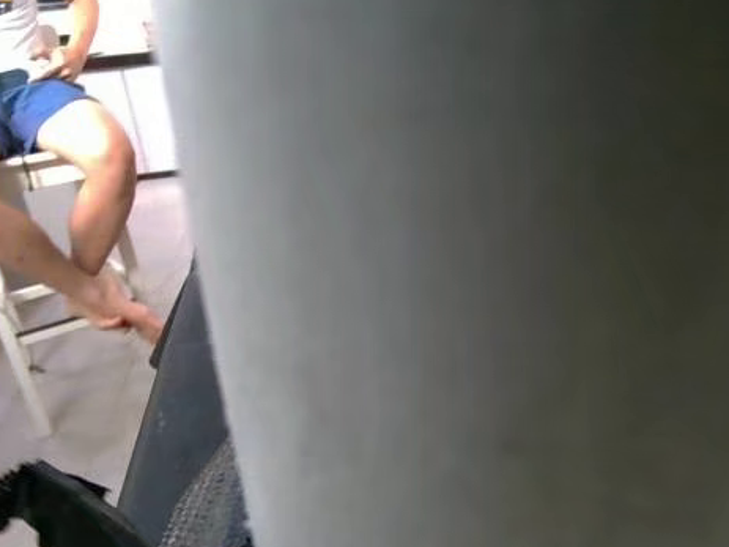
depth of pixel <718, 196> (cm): 3.9
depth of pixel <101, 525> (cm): 26.1
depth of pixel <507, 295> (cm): 4.3
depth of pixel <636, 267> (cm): 4.1
